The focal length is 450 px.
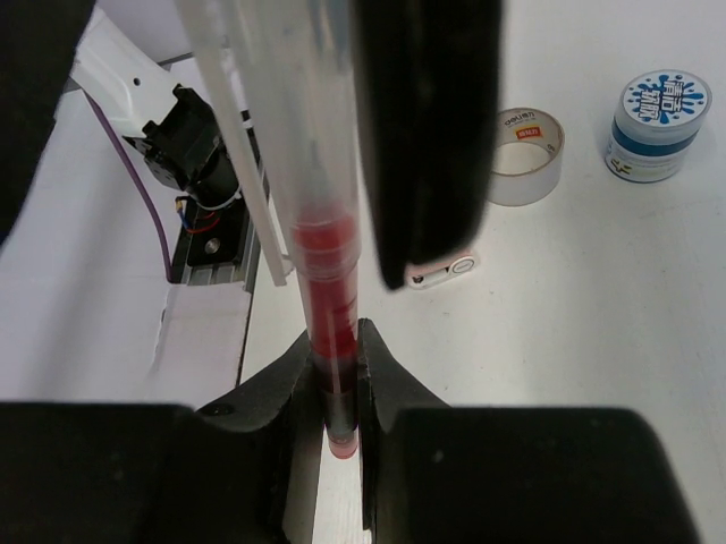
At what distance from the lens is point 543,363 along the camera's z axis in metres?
0.361

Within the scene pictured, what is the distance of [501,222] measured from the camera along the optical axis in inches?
16.79

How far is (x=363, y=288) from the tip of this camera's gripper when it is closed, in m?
0.292

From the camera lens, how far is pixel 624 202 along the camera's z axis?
398mm

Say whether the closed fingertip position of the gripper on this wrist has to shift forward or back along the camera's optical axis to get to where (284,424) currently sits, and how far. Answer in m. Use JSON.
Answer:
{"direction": "back", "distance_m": 0.081}

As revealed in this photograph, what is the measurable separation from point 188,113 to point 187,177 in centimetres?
6.4

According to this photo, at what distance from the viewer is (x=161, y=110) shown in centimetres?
41.2

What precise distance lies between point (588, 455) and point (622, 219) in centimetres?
42.4

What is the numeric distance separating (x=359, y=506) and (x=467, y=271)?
223 mm

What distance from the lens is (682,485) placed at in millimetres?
300

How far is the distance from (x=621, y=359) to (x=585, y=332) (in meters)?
0.032

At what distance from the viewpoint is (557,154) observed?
1.285 ft

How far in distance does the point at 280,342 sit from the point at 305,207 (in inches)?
15.66

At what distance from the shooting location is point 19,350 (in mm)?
554

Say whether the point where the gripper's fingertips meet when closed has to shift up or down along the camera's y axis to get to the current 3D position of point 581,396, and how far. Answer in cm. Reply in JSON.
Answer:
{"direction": "down", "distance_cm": 7.5}

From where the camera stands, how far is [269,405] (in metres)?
0.077

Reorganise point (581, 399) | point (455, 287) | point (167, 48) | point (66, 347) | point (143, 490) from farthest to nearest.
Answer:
point (167, 48) → point (66, 347) → point (455, 287) → point (581, 399) → point (143, 490)

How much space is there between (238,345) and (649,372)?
14.44 inches

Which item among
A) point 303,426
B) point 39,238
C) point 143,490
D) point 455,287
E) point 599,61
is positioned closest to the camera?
point 143,490

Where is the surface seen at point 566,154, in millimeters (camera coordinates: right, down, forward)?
(201, -123, 438)

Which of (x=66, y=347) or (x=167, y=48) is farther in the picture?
(x=167, y=48)

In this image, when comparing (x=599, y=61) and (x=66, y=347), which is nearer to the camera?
(x=599, y=61)

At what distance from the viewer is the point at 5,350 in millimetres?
562

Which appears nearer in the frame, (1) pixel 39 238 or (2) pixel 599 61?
(2) pixel 599 61

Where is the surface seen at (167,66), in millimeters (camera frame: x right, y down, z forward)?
(-326, -354, 733)

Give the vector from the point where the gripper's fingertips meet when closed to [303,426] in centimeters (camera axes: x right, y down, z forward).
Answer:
(-0.5, 1.1, -6.6)

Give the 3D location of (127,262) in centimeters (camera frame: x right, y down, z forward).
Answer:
(-30.1, -2.1, 56.5)
